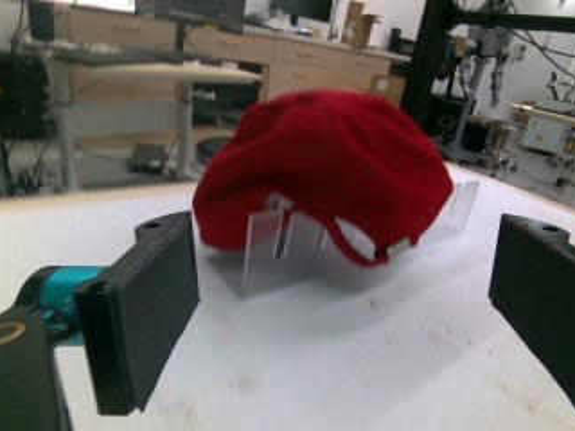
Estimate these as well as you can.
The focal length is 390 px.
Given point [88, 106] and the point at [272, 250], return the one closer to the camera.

The point at [272, 250].

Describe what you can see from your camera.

A dark red baseball cap is draped over a clear plastic object with slots on a white tabletop, between two black gripper fingers. Behind it is a cluttered room that looks like a lab, with desks, monitors, wooden drawers and cardboard boxes. Some robotic-looking equipment stands at the upper right.

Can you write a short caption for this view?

A red cap rests on a clear slotted plastic piece between a robot gripper's black fingers.

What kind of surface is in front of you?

A white tabletop with some smudges

